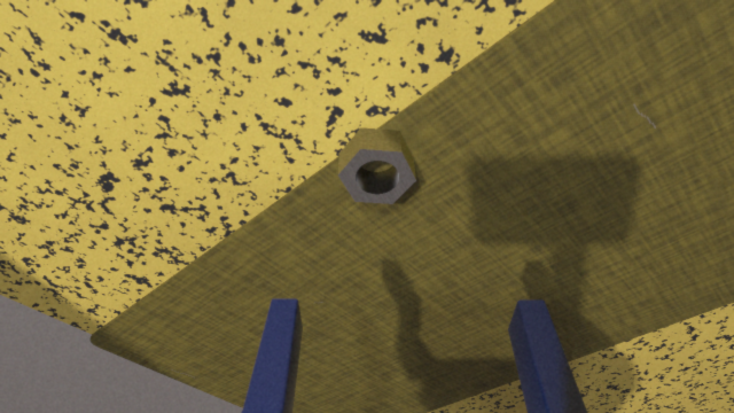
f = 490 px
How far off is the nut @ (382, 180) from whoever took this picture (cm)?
I'd estimate 19.5 cm.
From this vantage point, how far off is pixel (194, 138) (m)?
It's roughly 0.189 m from the lens.
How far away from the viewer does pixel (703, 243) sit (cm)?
It's 23.0 cm away.
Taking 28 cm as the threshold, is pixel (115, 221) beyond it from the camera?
No
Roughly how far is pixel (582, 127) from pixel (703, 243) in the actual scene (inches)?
Roughly 4.0 in in a straight line.
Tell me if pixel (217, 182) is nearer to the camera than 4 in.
No
